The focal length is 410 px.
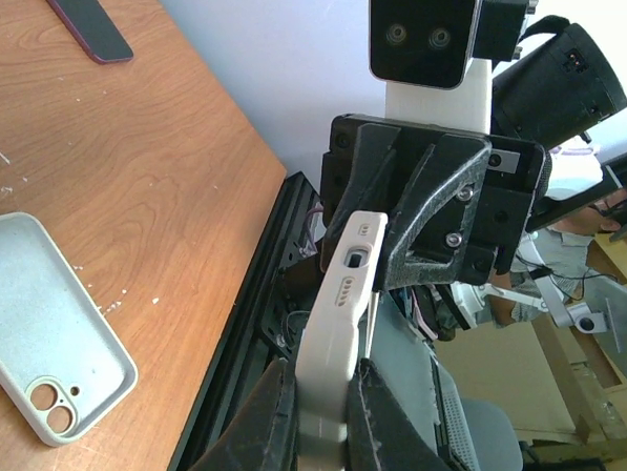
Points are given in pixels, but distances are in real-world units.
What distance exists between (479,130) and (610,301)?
2.298 feet

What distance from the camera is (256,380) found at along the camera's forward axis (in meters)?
0.433

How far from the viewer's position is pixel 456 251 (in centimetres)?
17.1

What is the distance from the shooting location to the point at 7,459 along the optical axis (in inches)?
9.09

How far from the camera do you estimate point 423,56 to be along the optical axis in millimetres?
170

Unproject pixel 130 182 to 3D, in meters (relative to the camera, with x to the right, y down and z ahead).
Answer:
(-0.182, -0.053, 0.408)

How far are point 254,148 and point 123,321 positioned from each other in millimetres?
414

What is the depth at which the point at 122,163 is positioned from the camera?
0.410 metres

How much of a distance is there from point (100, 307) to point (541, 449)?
3.198m

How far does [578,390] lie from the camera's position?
299.1 centimetres

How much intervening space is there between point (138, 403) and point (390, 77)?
0.954 ft

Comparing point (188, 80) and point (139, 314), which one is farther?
point (188, 80)

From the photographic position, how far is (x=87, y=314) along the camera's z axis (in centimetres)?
30.4

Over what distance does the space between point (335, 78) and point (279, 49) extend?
0.104 meters

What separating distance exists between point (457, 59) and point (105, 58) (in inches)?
16.67

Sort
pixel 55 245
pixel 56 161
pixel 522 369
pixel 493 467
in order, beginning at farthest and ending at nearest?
1. pixel 522 369
2. pixel 493 467
3. pixel 56 161
4. pixel 55 245

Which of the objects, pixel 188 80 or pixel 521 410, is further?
pixel 521 410

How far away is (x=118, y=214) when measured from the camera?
37.7cm

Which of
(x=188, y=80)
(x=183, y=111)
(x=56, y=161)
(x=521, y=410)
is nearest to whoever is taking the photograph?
(x=56, y=161)

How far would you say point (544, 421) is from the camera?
2.791 m

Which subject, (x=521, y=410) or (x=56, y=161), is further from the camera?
(x=521, y=410)

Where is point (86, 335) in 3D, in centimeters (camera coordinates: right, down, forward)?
(-16.5, 7.3, 29.7)

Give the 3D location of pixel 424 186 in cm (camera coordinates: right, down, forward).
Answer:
(3.8, -1.7, 14.0)
